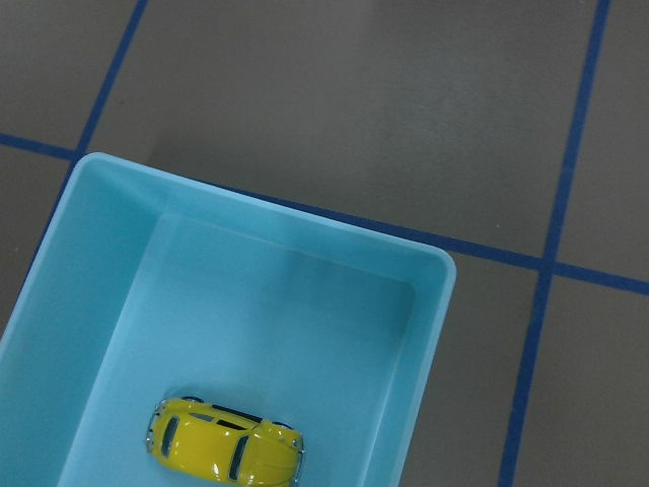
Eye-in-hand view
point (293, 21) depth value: 42.8 centimeters
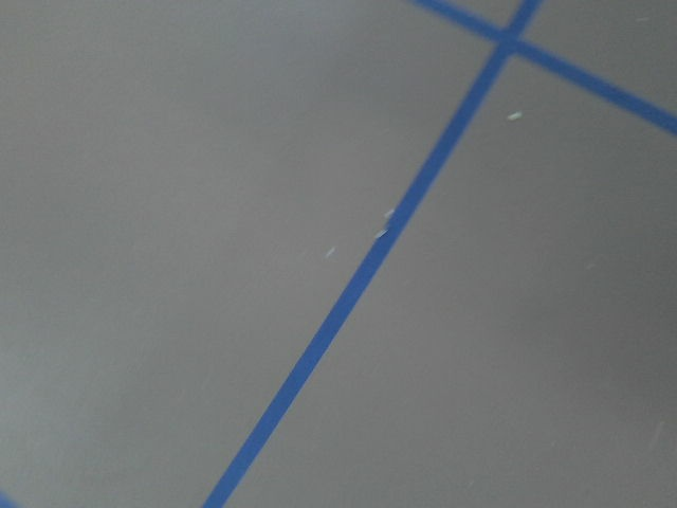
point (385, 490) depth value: 28.0 centimeters
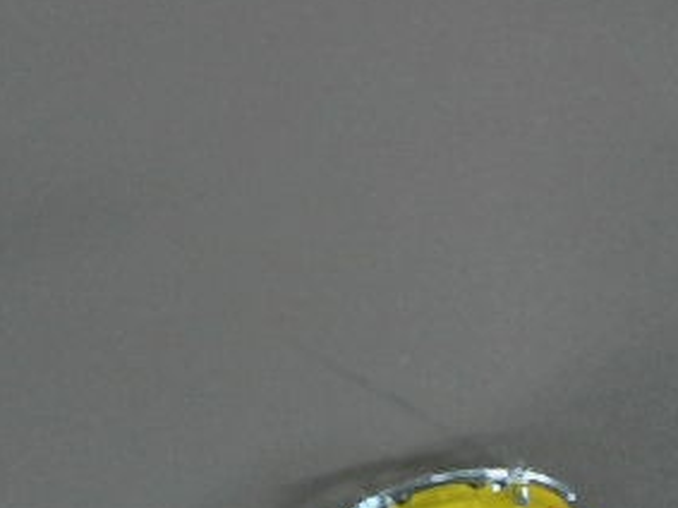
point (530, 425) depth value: 18.9 centimeters
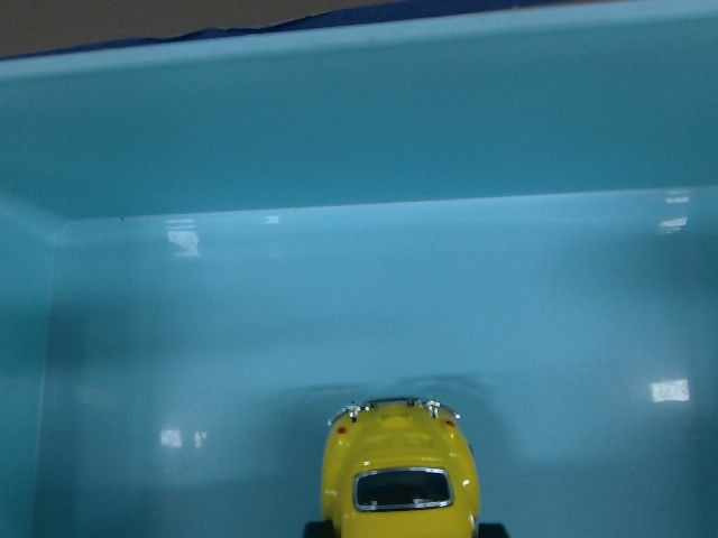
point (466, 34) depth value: 11.0 centimeters
